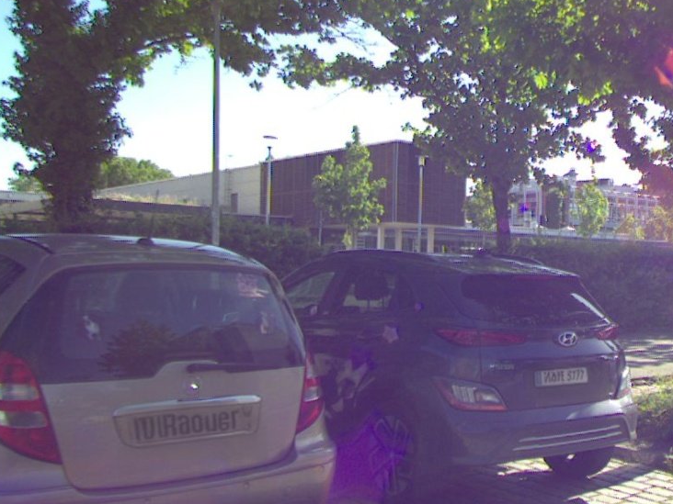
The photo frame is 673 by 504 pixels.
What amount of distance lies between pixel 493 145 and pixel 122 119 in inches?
298

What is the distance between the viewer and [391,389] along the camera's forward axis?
589cm

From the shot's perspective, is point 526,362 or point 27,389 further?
point 526,362

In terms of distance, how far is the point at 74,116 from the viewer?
1299cm

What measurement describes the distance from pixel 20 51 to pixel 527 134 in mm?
8979

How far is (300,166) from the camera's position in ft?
203

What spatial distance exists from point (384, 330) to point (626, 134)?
1908cm

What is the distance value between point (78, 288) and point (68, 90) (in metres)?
9.64

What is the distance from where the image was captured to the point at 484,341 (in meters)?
5.30

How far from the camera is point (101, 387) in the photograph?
3.89 metres

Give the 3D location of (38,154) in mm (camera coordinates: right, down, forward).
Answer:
(-4160, -1316, 13521)

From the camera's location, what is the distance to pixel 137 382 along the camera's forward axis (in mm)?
3931

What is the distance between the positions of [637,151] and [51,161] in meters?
15.0

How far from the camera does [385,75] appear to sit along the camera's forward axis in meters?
18.3

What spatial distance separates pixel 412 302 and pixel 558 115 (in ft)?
44.1

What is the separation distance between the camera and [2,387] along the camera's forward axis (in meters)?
3.85

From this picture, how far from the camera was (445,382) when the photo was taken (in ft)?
17.2

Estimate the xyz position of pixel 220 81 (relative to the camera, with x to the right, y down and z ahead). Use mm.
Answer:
(-1516, -2201, 12547)

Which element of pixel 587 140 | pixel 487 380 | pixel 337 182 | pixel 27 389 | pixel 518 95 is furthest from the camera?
pixel 337 182

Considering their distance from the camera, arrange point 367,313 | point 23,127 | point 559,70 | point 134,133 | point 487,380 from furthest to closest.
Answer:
point 134,133, point 23,127, point 559,70, point 367,313, point 487,380

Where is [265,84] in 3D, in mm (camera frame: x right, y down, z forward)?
(-1306, -3091, 17770)

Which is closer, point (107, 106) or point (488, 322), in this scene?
point (488, 322)

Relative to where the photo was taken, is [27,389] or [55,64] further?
[55,64]
